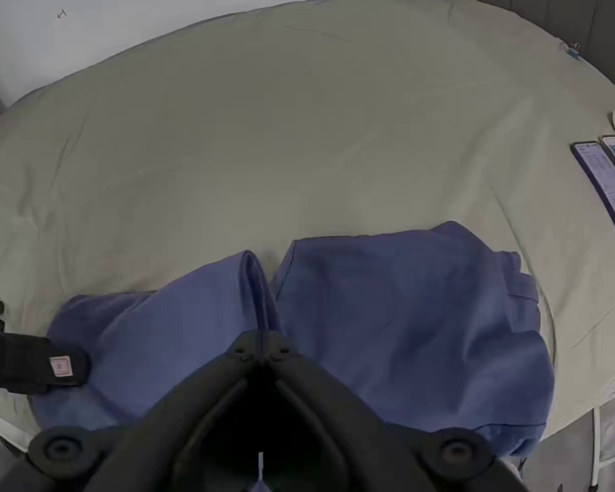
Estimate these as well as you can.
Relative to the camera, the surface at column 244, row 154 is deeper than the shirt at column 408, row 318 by 5.1 in.
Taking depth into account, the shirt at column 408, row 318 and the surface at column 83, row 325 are 10.6 in apart.
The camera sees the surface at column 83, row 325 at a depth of 7.9 in.
